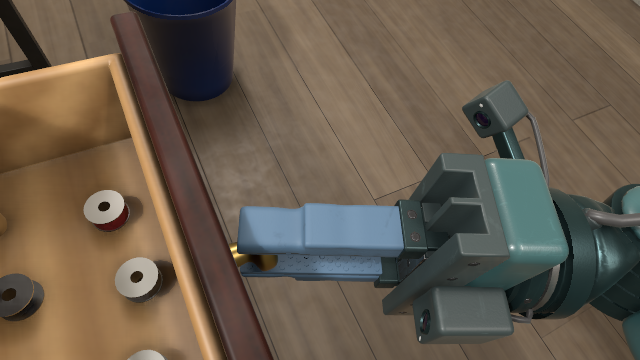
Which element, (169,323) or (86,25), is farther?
(86,25)

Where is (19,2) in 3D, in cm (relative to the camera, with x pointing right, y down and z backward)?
(-89.0, -52.6, -118.1)

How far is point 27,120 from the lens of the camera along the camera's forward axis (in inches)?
8.21

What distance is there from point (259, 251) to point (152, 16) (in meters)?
0.800

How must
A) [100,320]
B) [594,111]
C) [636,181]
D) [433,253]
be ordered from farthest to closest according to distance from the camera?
[594,111], [636,181], [100,320], [433,253]

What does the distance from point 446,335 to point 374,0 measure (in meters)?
1.417

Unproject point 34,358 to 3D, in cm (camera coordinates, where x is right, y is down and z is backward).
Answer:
(-13.4, 8.4, -18.8)

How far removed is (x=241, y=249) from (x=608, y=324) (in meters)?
1.064

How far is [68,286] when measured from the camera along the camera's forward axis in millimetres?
205

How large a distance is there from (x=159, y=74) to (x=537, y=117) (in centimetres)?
127.5

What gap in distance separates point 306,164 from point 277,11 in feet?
1.941

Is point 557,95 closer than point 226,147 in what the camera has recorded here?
No

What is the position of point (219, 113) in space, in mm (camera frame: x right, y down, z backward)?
(-270, -179, -1074)

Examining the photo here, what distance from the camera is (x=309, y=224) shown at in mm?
176

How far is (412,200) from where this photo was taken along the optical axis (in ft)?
0.617

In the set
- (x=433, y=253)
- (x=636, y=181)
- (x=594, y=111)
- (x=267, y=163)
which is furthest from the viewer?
(x=594, y=111)

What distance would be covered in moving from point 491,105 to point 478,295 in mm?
106

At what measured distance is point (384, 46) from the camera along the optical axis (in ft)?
4.227

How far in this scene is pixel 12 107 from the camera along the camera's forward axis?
7.81 inches

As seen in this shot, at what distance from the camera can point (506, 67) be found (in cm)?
131.3

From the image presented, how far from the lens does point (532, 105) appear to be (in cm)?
124.0

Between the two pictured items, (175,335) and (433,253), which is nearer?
(433,253)

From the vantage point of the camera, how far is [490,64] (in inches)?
51.58
